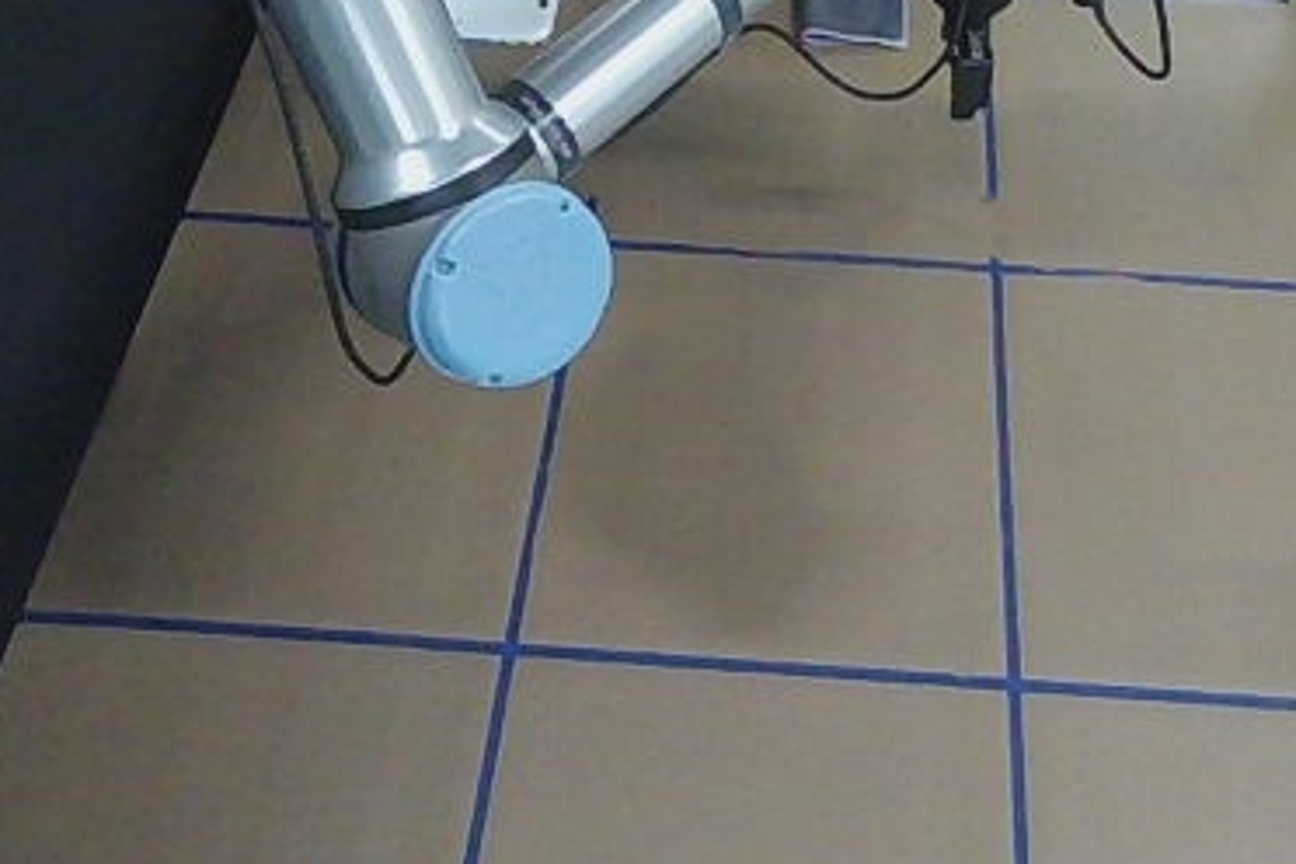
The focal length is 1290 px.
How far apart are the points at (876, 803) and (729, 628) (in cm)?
17.2
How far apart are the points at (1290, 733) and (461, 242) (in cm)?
74.1
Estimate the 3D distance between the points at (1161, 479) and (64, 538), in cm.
92.9
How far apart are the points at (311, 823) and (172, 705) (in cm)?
15.3
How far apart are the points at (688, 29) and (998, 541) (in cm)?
49.6
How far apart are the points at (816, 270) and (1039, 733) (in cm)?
46.5
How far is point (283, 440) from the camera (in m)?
1.131
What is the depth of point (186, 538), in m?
1.077
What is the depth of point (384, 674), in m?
1.009
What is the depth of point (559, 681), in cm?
100.7
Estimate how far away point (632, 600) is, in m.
1.046
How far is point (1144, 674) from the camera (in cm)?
101.3
